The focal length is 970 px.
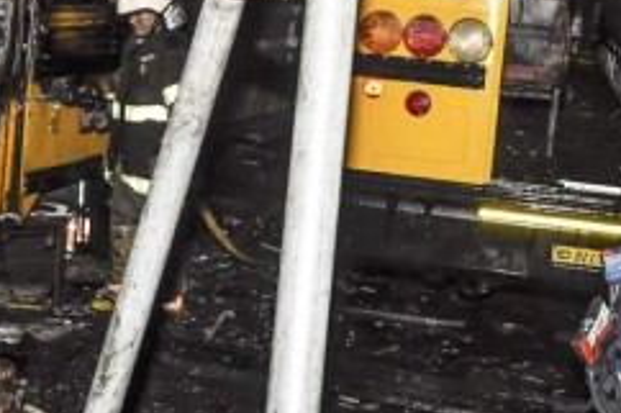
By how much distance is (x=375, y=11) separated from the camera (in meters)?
5.28

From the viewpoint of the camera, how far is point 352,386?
5052mm

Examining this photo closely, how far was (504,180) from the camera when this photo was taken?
5477 mm

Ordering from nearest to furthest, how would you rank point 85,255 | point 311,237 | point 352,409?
1. point 311,237
2. point 352,409
3. point 85,255

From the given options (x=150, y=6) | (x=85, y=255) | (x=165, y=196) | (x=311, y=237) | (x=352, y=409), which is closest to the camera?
(x=311, y=237)

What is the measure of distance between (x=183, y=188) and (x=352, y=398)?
331 centimetres

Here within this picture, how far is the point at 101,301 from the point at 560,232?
2.73 meters

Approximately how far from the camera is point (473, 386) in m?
5.19

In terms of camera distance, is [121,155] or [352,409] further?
[121,155]

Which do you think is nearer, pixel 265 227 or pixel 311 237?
pixel 311 237

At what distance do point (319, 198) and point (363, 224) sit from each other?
400 centimetres

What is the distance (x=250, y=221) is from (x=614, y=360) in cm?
435

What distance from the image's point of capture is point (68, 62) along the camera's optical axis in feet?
20.3

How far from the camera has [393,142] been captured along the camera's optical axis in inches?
214

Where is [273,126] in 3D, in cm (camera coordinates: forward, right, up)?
(885, -34, 73)

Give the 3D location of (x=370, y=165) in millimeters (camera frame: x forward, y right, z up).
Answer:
(5454, 339, 235)

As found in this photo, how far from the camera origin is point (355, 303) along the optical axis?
6.24m

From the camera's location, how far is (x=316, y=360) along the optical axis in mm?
1561

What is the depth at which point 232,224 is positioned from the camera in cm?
729

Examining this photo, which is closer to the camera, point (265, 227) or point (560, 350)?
point (560, 350)

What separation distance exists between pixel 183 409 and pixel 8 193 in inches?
74.7

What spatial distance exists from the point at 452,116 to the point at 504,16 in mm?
613

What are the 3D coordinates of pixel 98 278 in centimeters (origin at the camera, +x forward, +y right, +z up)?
(657, -140, -46)
